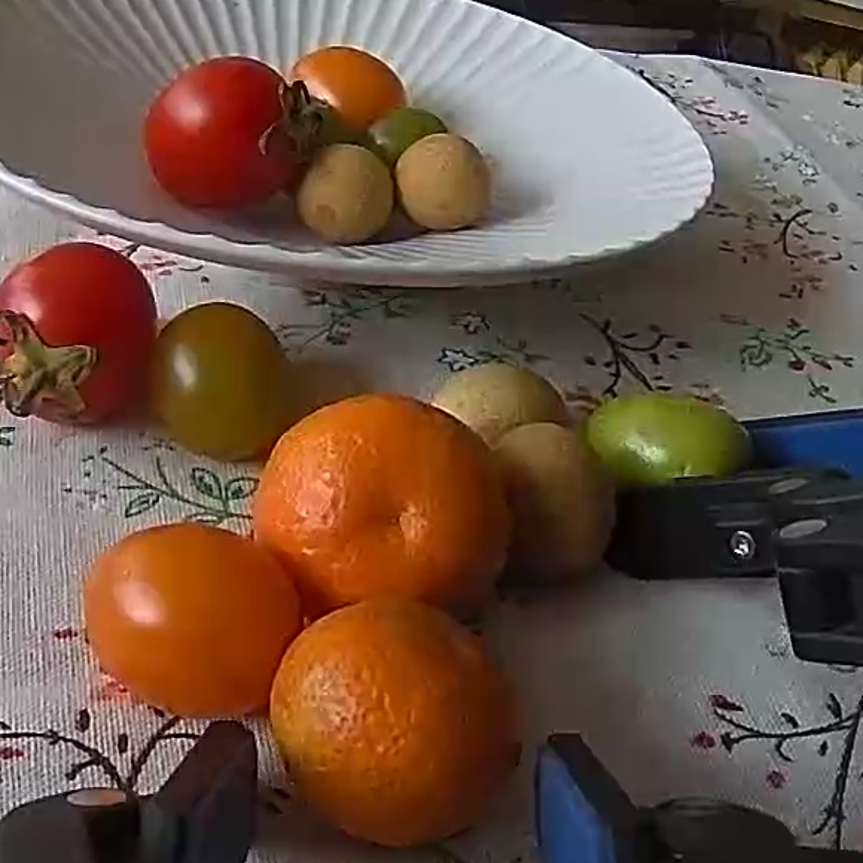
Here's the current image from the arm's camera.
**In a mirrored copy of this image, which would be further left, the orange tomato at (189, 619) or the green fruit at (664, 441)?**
the green fruit

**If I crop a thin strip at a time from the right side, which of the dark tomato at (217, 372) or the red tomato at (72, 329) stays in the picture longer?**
the red tomato

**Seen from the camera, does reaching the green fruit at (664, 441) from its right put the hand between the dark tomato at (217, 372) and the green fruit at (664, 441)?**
no

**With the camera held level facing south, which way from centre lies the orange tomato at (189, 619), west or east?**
east

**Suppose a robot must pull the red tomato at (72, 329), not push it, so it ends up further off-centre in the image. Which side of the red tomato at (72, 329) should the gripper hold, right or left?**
left

